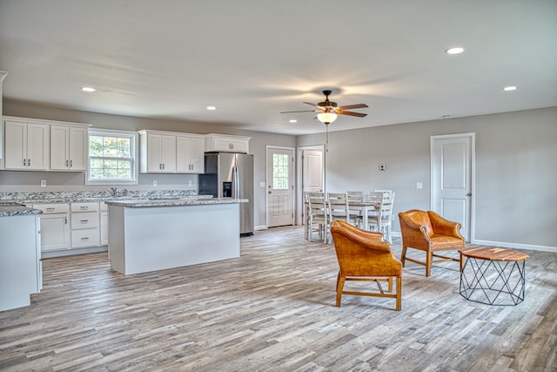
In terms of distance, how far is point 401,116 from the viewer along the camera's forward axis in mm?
6844

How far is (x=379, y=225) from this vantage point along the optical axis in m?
6.41

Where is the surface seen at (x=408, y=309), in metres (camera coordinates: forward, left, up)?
(3.38, -1.17, -1.11)

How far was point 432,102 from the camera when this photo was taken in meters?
5.61

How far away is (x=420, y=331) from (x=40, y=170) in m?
5.62

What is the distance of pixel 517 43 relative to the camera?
3.19 metres

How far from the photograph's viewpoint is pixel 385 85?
4.63 meters

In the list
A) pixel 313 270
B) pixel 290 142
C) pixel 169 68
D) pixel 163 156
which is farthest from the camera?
pixel 290 142

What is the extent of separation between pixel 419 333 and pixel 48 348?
2.68 metres

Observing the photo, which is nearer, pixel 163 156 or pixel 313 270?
pixel 313 270

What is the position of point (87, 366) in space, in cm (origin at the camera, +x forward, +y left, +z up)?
(236, 120, -113)

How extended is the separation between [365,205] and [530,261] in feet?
8.00

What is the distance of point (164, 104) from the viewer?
5750 mm

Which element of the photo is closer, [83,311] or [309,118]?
[83,311]

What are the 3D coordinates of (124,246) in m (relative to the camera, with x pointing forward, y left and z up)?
(4.58, 1.87, -0.73)

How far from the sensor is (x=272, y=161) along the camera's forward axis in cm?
920

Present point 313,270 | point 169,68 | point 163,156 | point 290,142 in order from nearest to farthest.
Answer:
1. point 169,68
2. point 313,270
3. point 163,156
4. point 290,142

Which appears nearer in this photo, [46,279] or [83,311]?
[83,311]

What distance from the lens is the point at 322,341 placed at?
2.74 m

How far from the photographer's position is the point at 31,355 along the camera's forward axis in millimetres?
2494

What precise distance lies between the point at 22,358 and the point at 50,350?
6.5 inches

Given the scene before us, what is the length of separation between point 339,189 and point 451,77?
15.8 ft

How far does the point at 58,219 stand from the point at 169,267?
206cm
